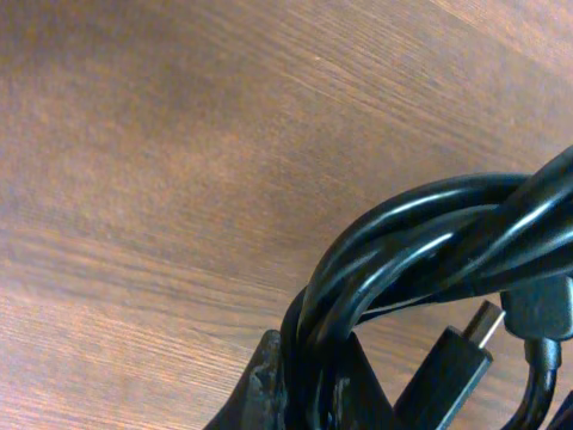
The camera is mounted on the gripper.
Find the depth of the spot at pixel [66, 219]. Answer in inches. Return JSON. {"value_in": 8.8}
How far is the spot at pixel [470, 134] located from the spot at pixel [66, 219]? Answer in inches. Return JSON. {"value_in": 10.9}
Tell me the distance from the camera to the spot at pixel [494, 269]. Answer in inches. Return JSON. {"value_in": 3.0}
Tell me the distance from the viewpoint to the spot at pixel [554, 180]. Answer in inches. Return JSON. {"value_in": 2.8}
